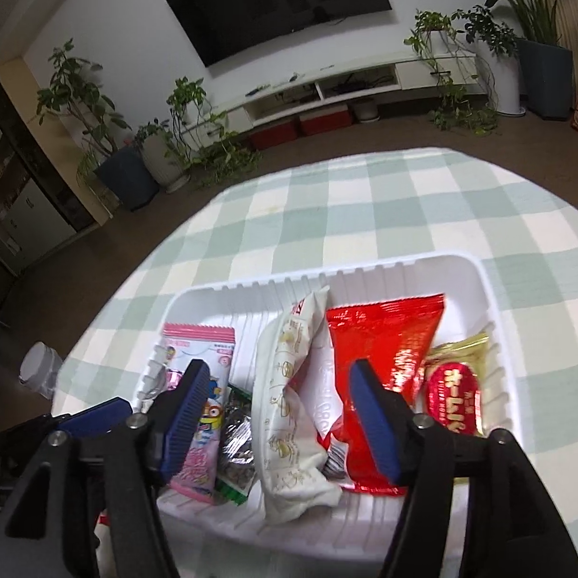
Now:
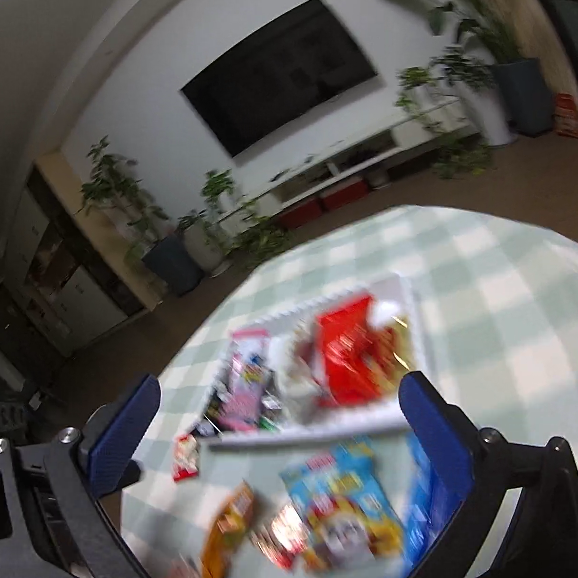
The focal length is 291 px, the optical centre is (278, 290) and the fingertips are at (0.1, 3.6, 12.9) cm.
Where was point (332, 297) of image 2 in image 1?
[346, 268]
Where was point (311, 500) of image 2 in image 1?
out of view
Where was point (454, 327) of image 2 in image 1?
[536, 369]
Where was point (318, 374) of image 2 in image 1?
[324, 411]
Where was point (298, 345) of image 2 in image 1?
[290, 370]
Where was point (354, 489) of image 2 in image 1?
out of view
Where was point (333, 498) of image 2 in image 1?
out of view
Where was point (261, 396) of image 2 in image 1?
[220, 447]
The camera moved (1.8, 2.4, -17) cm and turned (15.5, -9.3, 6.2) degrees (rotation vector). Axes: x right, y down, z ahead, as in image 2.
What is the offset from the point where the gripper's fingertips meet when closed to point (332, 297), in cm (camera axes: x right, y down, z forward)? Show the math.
Match in image 1: (346, 268)
Lens distortion: small
Corrected for the turn = (346, 268) rotated by (-15.5, 9.3, -6.2) degrees = (401, 338)
Shift in x = 401 − 332 = 69 px
Pixels from centre = 401 − 278 = 123 px
Depth = (focal length × move right − pixels from centre × move ahead) / shift = (291 × 1.8 − 123 × (-17)) / 69 = (523.8 − (-2091)) / 69 = 2614.8 / 69 = 37.9 cm
Right of the camera = (x − centre x) × depth / focal length = (332 − 278) × 37.9 / 291 = 7.0 cm
Down from the camera = (y − centre y) × depth / focal length = (297 − 290) × 37.9 / 291 = 0.9 cm
Offset = (right, down, depth) − fingertips = (7.0, 0.9, 37.9) − (0.1, 3.6, 12.9) = (6.9, -2.7, 25.0) cm
Between the fingers? no
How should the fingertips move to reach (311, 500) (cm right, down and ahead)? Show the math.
Match in image 1: out of view, so can't triangulate
Depth ≈ 16.9 cm
Right of the camera ≈ 2.3 cm
Down from the camera ≈ 15.1 cm
Offset = (right, down, depth) − fingertips = (2.3, 15.1, 16.9) − (0.1, 3.6, 12.9) = (2.2, 11.5, 4.0) cm
Between the fingers? no
